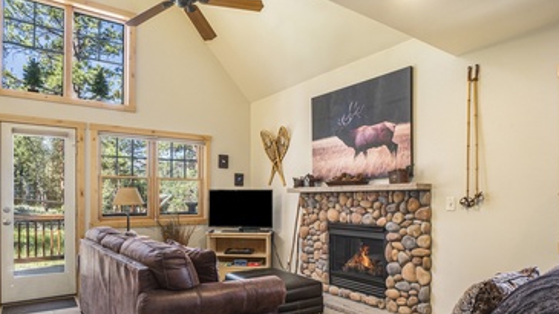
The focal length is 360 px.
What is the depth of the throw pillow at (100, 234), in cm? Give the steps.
Edge pixels: (85, 233), (120, 233)
Real size ≈ 32.8 cm
Size in pixels = 120 − 85 = 35 px
Distance = focal length × real size ÷ size in pixels = 360 × 32.8 ÷ 35 = 337.4 cm
